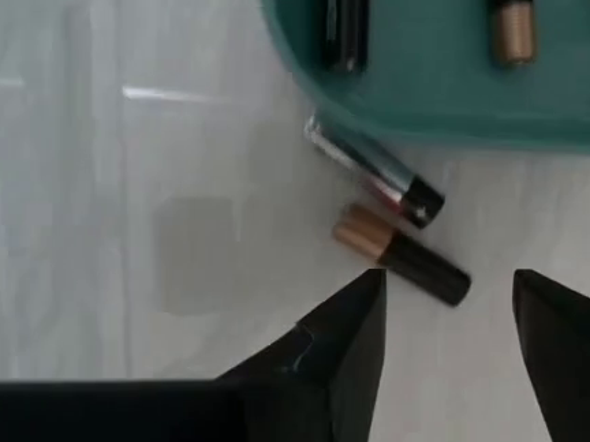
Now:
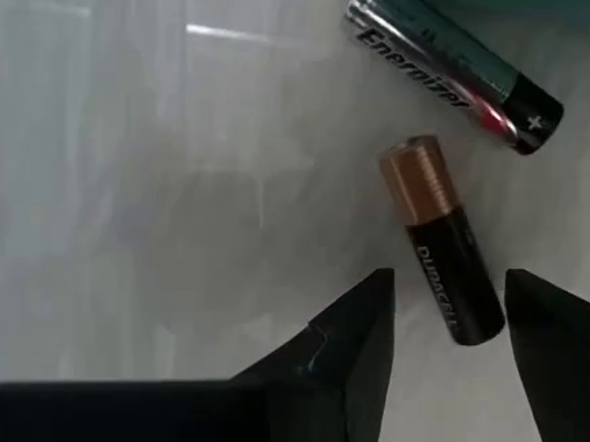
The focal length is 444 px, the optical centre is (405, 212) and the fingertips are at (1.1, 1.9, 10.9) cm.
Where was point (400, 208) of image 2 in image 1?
[356, 250]
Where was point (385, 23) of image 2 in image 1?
[328, 148]
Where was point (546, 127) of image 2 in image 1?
[433, 210]
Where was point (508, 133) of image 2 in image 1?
[409, 214]
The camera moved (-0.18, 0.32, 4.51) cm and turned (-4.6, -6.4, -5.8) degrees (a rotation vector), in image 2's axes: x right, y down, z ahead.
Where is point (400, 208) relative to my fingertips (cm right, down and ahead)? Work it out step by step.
Same point in image 1: (356, 250)
Lens distortion: small
With the camera's turn undone = (356, 250) rotated by (4.6, 6.4, 5.8) degrees = (404, 212)
Parallax in x = 404 − 400 = 4 px, too small to triangulate
Estimated depth ≈ 9.9 cm
Right of the camera = (x − centre x) × depth / focal length = (400 − 405) × 9.9 / 444 = -0.1 cm
Down from the camera = (y − centre y) × depth / focal length = (208 − 212) × 9.9 / 444 = -0.1 cm
From the fingertips = (right, down, depth) − fingertips = (-0.1, -0.1, 9.9) − (1.1, 1.9, 10.9) = (-1.2, -2.0, -1.0) cm
Between the fingers? no
